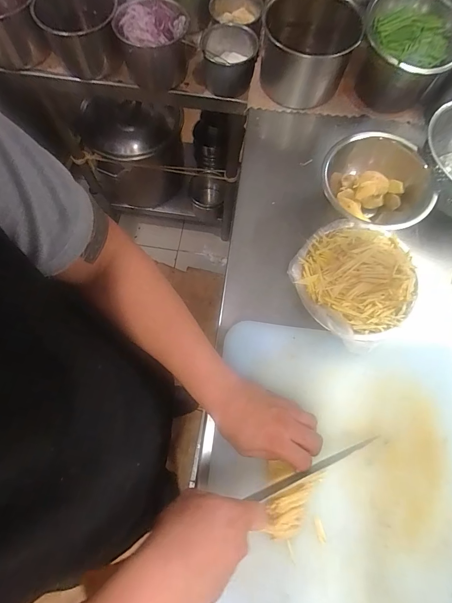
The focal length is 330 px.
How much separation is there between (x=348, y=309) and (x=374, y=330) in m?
0.043

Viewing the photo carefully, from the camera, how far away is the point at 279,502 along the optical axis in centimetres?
40.8

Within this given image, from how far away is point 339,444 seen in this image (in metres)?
0.445

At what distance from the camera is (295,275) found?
17.98 inches

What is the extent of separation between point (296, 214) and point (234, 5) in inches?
22.56

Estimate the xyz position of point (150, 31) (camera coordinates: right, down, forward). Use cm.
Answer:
(-15.4, -54.8, 64.5)

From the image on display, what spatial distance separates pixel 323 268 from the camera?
45.5 centimetres

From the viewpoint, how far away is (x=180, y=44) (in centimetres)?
67.4

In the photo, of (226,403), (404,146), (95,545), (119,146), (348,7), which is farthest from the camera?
(119,146)

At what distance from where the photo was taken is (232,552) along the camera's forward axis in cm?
29.9

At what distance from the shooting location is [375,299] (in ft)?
1.419

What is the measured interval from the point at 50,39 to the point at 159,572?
950 millimetres

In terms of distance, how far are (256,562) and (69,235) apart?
1.419 ft

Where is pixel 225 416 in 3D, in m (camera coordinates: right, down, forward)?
(-0.001, 0.138, 0.393)

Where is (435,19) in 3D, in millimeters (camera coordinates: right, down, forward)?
(356, -481, 564)

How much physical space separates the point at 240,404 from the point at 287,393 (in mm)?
101

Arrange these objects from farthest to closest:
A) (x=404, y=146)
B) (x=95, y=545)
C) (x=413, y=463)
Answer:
(x=404, y=146)
(x=413, y=463)
(x=95, y=545)

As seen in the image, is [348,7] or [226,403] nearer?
[226,403]

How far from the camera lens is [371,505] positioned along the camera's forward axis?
421mm

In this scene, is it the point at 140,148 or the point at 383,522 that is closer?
the point at 383,522

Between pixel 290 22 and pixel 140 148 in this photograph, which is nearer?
pixel 290 22

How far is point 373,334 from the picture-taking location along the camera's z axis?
441 millimetres

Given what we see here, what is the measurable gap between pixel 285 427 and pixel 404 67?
1.953ft
